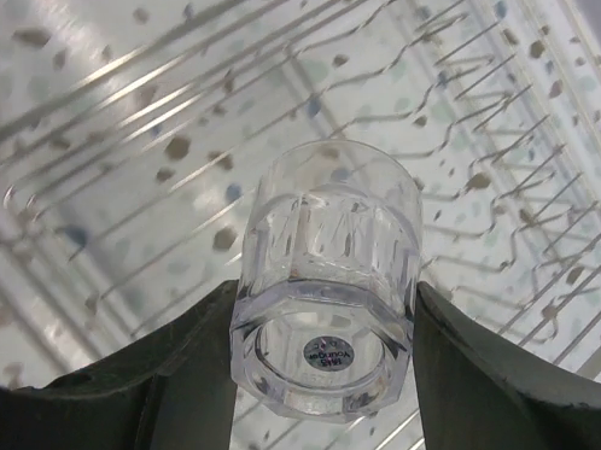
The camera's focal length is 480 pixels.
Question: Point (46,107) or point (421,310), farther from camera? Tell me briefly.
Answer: Given point (46,107) and point (421,310), the farther one from the lens is point (46,107).

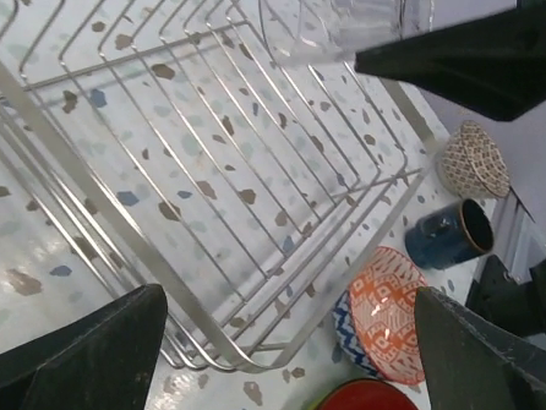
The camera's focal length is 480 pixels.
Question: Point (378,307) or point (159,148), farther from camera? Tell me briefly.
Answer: Given point (378,307) and point (159,148), the farther one from the lens is point (378,307).

